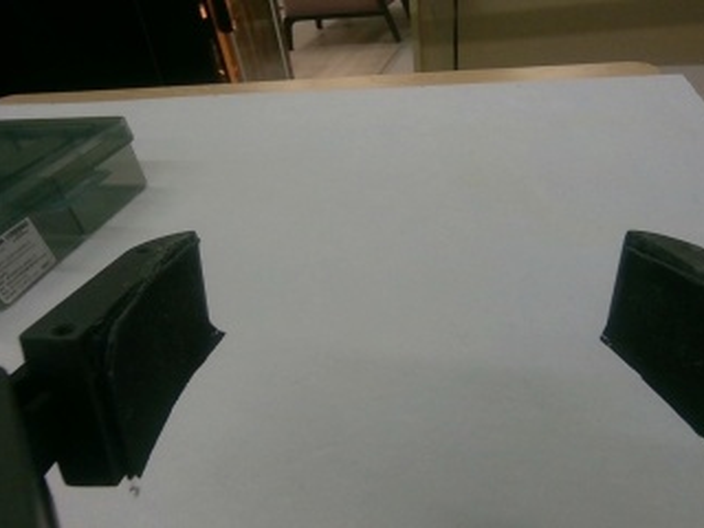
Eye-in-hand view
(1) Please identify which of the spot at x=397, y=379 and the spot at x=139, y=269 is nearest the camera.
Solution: the spot at x=139, y=269
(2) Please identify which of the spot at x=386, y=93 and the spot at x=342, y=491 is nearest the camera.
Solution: the spot at x=342, y=491
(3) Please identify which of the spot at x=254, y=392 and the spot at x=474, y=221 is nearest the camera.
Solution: the spot at x=254, y=392
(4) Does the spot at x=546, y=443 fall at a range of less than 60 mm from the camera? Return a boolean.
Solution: false
